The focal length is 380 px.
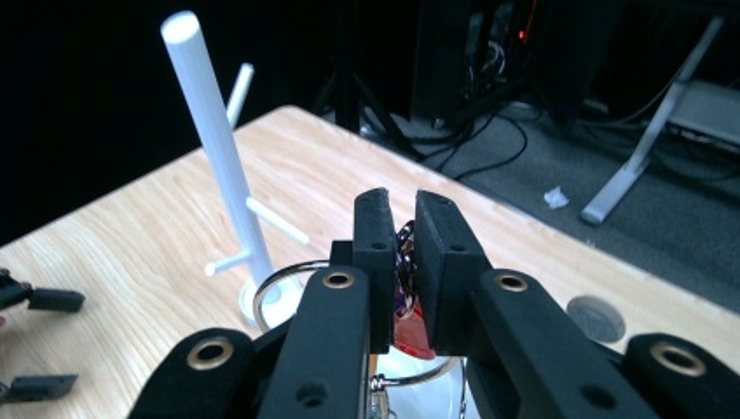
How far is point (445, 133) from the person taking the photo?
171.6cm

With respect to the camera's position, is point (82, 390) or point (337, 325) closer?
point (337, 325)

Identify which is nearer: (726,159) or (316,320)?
(316,320)

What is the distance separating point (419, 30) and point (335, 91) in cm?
38.5

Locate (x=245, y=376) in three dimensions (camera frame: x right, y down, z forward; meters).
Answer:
(-0.018, 0.025, 0.056)

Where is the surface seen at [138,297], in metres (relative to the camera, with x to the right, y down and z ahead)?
(-0.235, 0.090, 0.384)

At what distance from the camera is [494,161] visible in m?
1.58

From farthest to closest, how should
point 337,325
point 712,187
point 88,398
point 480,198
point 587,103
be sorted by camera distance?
1. point 587,103
2. point 712,187
3. point 480,198
4. point 88,398
5. point 337,325

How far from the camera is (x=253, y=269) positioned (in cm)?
32.2

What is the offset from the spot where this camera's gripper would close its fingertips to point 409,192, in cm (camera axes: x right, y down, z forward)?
(4.2, -2.7, 37.2)

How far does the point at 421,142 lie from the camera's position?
1.67 metres

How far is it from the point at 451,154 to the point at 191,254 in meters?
1.36

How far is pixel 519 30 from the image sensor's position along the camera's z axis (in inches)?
68.08

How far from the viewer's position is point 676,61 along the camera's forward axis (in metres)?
1.48

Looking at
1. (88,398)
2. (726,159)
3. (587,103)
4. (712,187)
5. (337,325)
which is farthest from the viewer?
(587,103)

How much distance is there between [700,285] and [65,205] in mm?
1705

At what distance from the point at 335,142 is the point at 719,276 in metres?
1.28

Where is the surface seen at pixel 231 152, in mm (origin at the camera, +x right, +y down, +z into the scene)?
(-90, -37, 247)

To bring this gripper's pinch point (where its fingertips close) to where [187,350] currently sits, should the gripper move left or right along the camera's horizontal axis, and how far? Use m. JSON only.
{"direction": "left", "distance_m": 0.037}

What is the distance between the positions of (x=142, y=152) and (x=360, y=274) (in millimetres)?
1036

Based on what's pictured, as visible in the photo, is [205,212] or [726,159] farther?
[726,159]

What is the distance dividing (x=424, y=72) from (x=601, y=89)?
0.97 meters

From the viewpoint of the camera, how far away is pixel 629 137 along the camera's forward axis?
1661 mm

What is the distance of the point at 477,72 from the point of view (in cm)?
169.2

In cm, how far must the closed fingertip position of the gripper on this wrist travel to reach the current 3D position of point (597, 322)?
32.5

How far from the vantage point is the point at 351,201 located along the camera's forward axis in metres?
0.48

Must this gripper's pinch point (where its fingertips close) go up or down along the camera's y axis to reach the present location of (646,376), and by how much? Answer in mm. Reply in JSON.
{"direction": "down", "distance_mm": 17}
